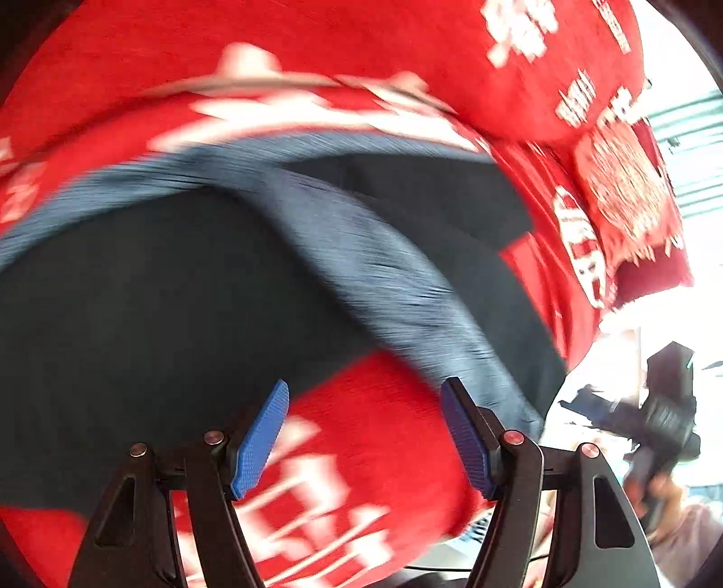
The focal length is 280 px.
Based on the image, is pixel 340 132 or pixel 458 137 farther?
pixel 458 137

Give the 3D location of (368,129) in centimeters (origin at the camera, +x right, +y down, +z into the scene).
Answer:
(0.9, -17.2, 23.2)

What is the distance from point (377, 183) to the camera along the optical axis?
216 millimetres

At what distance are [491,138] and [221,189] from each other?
0.440m

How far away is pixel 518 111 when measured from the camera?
32.0 centimetres

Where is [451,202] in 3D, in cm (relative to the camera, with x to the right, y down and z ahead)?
(9.1, -10.2, 25.2)

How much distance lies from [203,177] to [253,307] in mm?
101

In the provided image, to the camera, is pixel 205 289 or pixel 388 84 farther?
pixel 388 84

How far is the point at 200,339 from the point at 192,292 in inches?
1.09

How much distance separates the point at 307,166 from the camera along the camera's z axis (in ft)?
0.633

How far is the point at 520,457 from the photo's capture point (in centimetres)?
6.1

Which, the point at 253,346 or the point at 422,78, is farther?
the point at 422,78

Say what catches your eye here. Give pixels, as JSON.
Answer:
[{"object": "grey-blue ribbed waistband", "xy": [384, 280]}]

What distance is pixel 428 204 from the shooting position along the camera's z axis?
236 millimetres

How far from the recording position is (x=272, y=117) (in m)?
0.190

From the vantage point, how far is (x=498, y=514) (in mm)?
47

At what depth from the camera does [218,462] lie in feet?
0.211

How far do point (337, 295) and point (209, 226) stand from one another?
3.69 inches
